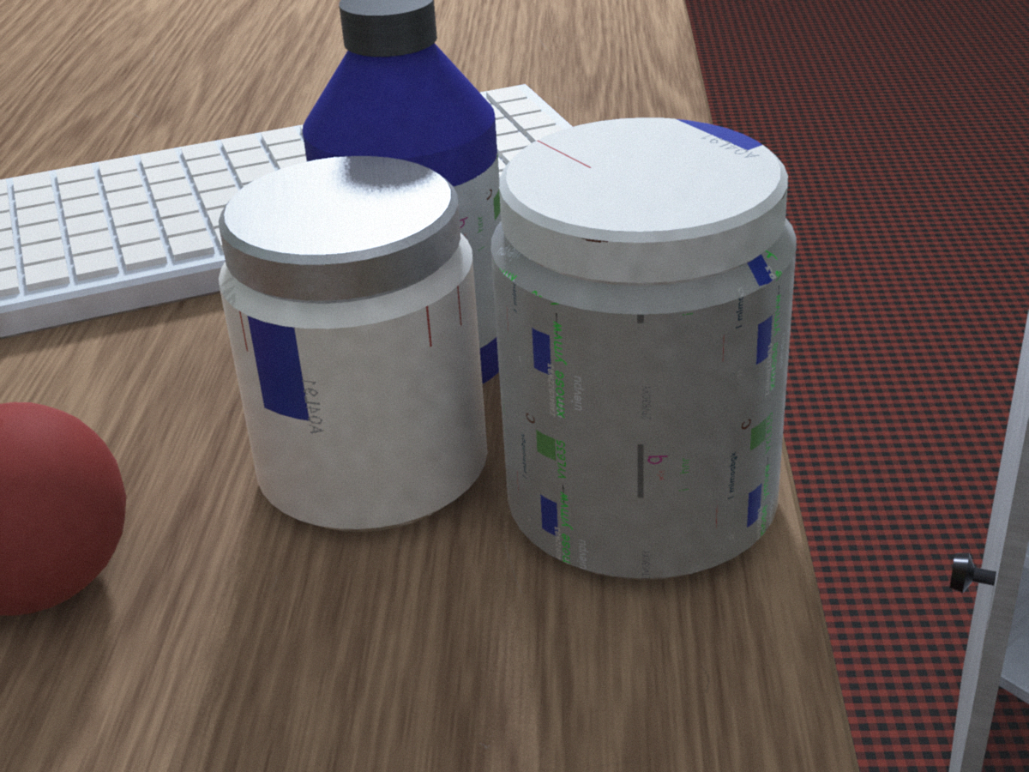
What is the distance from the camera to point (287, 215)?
1.234ft

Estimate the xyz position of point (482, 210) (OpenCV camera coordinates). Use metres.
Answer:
(-0.011, -0.058, 0.442)

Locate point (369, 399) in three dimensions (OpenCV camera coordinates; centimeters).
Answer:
(-4.1, 0.4, 37.5)

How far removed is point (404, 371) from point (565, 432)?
0.167ft

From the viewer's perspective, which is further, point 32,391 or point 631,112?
point 631,112

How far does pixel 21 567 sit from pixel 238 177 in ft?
0.92

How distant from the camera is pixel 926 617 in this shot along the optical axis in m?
1.45

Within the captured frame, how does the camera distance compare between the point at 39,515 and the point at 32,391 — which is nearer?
the point at 39,515

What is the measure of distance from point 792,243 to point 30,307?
30.5cm

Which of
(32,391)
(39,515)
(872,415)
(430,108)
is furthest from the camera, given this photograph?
(872,415)

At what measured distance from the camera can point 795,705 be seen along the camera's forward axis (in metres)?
0.34

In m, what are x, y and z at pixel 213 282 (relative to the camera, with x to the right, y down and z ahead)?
(-0.120, -0.041, 0.536)

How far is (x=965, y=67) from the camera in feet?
9.24

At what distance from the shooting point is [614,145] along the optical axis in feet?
1.20

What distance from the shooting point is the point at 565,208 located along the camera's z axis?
335 mm

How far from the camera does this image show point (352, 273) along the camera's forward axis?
35.7 centimetres

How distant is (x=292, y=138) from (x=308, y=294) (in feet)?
0.94

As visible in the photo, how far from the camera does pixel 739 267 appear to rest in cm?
33.6

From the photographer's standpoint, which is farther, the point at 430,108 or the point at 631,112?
the point at 631,112

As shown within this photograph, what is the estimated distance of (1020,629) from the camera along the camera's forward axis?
1393 mm

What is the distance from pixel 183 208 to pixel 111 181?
5.0 centimetres

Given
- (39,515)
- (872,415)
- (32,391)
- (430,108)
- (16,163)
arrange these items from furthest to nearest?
(872,415) > (16,163) > (32,391) > (430,108) > (39,515)

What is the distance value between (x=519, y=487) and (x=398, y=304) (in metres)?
0.07
